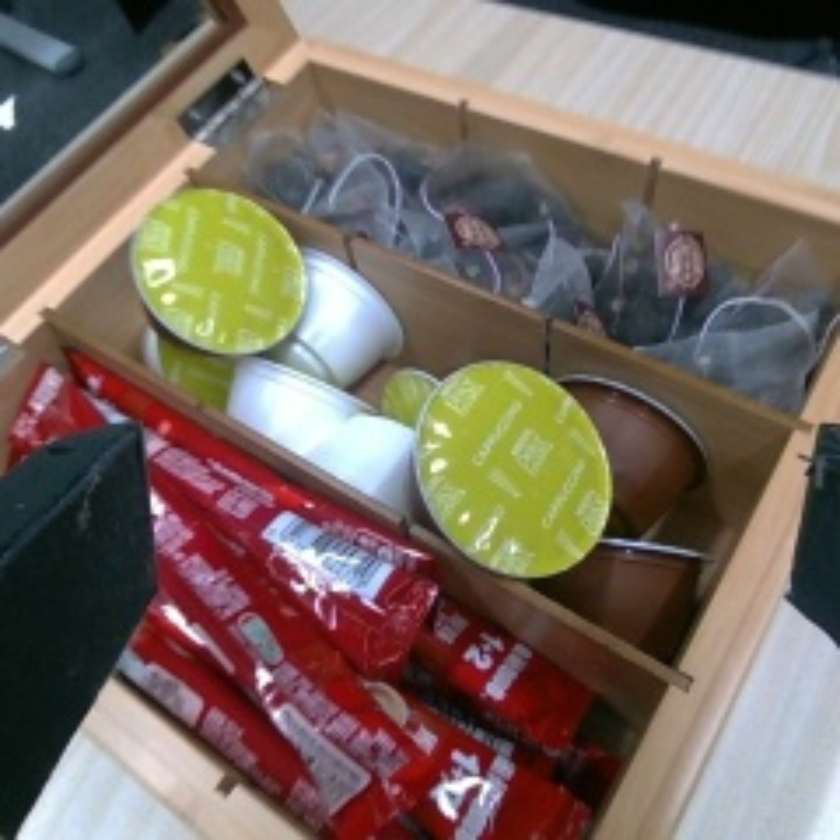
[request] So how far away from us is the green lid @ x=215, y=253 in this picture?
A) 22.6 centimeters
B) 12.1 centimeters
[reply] A
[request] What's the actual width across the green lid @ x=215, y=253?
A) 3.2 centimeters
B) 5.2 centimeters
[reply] B
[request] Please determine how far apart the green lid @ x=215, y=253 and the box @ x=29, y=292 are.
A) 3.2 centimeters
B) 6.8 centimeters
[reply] B
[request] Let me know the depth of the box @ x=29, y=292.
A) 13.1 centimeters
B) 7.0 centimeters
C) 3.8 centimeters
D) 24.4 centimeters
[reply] D
